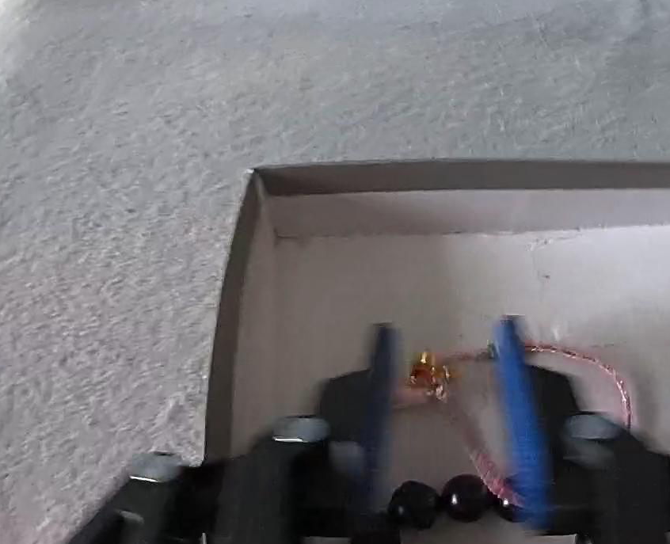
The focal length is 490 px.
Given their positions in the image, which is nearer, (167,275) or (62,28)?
(167,275)

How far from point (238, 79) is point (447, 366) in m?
0.189

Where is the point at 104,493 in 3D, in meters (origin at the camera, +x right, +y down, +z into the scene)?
(-0.078, 0.072, 0.134)

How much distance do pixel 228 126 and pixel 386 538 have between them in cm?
19.1

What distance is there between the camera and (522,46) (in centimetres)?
27.6

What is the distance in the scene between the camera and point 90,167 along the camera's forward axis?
0.211 m

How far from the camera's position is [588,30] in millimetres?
293

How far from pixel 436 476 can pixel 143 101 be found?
22.6 centimetres

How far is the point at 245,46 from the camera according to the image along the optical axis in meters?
0.271

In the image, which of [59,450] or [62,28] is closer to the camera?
[59,450]

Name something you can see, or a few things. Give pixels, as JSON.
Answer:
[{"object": "pink bracelet", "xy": [576, 367]}]

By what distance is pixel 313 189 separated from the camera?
166mm

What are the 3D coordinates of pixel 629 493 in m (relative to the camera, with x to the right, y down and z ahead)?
(0.042, 0.035, 0.058)

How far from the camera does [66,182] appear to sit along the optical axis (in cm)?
20.6

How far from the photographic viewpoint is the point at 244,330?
14.2cm

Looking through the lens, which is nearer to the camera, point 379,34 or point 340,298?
point 340,298

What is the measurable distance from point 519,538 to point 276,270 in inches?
4.73

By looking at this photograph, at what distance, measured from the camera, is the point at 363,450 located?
0.086 m
